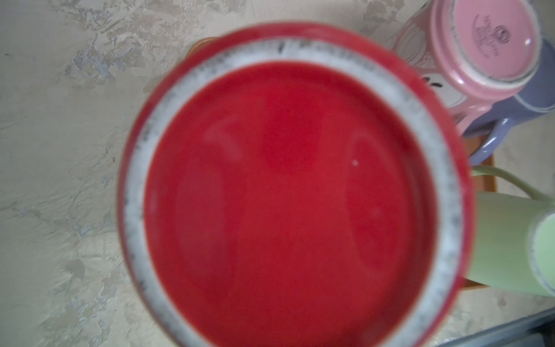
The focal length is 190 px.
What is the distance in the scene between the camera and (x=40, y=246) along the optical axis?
7.31 inches

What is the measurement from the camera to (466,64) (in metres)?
0.123

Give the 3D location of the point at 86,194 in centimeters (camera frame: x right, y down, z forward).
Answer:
(-18.0, 2.6, 19.5)

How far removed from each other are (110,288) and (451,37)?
0.335 metres

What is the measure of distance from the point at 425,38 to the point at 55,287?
366 millimetres

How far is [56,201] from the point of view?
0.626 ft

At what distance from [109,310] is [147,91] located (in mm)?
210

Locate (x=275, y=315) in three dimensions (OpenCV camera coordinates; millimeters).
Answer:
(3, 52, 73)

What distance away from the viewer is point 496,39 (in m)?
0.131

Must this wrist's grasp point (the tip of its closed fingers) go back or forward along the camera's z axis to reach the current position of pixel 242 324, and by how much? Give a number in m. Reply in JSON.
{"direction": "back", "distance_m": 0.041}

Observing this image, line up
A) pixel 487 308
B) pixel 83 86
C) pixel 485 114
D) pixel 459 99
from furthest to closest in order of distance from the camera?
pixel 487 308 → pixel 83 86 → pixel 485 114 → pixel 459 99

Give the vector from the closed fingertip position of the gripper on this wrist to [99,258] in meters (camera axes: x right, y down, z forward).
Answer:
(-0.163, 0.033, 0.097)

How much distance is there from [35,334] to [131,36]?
29.0 cm

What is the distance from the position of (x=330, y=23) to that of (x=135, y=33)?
0.231 m

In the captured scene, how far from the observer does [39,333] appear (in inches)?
7.06

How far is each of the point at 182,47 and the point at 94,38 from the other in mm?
91

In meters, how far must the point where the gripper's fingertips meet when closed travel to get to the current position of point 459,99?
0.171

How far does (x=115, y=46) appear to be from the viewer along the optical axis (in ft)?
0.692

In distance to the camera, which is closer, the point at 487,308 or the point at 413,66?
the point at 413,66

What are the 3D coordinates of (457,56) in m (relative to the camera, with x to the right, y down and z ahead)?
(0.121, -0.065, 0.123)

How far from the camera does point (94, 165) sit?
0.198m

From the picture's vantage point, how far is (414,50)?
5.52 inches

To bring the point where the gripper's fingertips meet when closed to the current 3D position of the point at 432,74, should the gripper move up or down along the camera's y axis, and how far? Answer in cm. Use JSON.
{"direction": "up", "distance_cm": 11.2}

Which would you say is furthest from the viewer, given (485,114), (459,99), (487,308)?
(487,308)

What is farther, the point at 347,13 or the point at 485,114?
the point at 347,13

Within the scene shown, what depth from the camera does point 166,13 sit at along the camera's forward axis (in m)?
0.222
